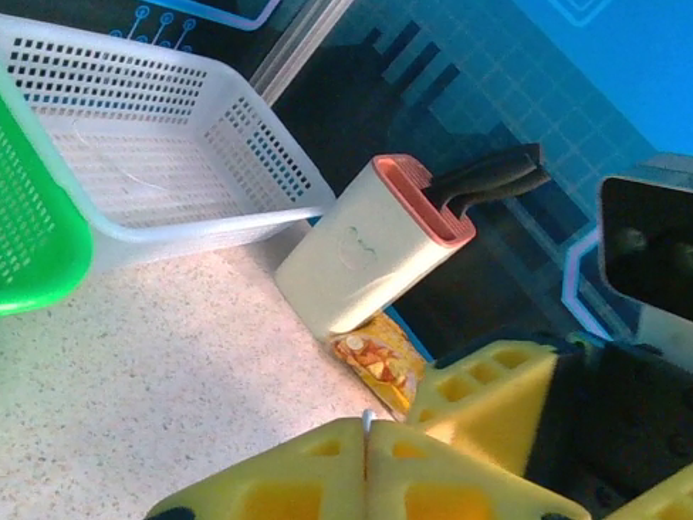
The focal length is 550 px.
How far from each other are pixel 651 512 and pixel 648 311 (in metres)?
0.083

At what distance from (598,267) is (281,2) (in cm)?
56.2

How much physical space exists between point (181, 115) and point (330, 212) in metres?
0.266

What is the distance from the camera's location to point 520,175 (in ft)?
1.890

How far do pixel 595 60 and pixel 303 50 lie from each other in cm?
42.0

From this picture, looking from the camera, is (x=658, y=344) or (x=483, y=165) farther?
(x=483, y=165)

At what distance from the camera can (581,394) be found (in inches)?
7.34

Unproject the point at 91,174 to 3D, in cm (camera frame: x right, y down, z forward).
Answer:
(-27.0, -9.1, 58.8)

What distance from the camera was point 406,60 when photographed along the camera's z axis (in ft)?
2.563

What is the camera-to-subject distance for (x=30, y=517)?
0.363 metres

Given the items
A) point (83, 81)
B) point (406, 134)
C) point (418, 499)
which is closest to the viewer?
point (418, 499)

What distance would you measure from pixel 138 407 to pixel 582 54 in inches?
24.70

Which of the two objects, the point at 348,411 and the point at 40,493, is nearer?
the point at 40,493

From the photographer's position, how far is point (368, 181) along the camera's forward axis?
1.940 ft

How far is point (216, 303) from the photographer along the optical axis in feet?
1.963

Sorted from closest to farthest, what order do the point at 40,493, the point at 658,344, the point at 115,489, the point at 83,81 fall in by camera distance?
the point at 658,344 < the point at 40,493 < the point at 115,489 < the point at 83,81

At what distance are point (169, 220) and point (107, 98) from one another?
161mm

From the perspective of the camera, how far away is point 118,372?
47.1cm

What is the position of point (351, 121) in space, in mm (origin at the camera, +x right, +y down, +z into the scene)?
(8, -212, 844)

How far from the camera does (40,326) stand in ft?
1.477

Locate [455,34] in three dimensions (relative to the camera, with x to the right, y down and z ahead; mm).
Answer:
(147, -305, 739)

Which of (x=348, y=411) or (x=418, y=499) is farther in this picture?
(x=348, y=411)

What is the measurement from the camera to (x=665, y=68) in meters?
0.622
